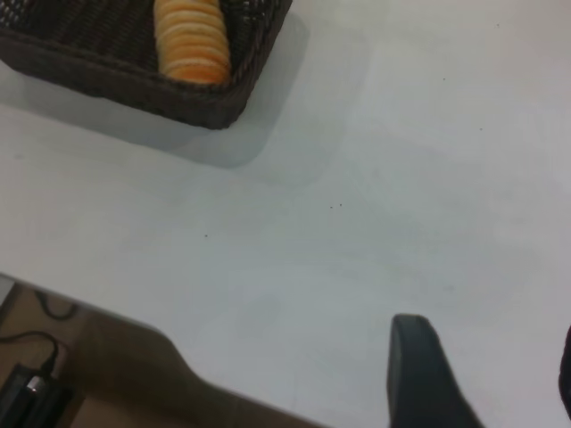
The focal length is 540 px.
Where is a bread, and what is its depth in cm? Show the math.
Pixel: (190, 40)
Endpoints: (156, 42), (227, 42)
Apparent size = 227 − 156 = 71 px
Physical size ≈ 6.3 cm
Distance from the camera = focal length × physical size / apparent size = 540 × 6.3 / 71 = 47.9 cm
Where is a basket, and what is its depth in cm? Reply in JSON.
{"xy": [134, 98], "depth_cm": 47.7}
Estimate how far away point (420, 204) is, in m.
0.474
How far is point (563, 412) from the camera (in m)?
0.401
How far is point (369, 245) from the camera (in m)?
0.457
